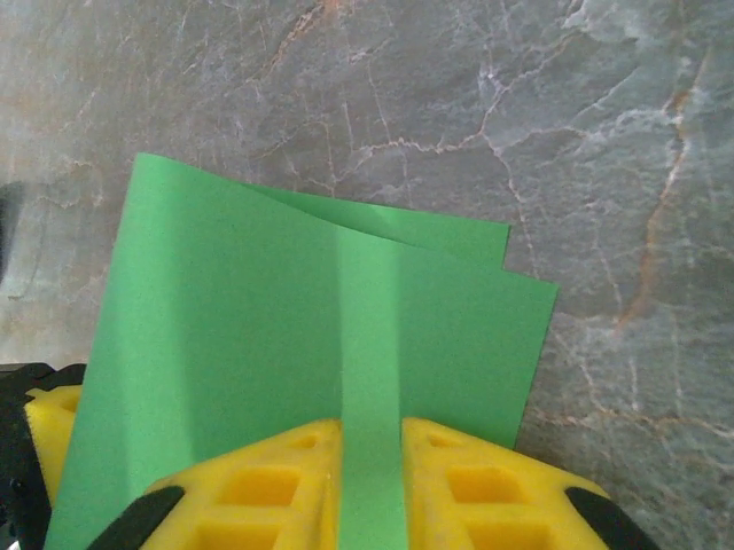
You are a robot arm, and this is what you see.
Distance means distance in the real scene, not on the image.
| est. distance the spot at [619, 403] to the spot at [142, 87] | 0.20 metres. |
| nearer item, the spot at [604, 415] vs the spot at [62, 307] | The spot at [604, 415]. |
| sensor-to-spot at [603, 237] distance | 0.07 metres. |
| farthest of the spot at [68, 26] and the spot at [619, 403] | The spot at [68, 26]. |
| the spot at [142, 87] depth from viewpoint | 0.18 metres. |
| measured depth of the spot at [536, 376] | 0.08 metres. |
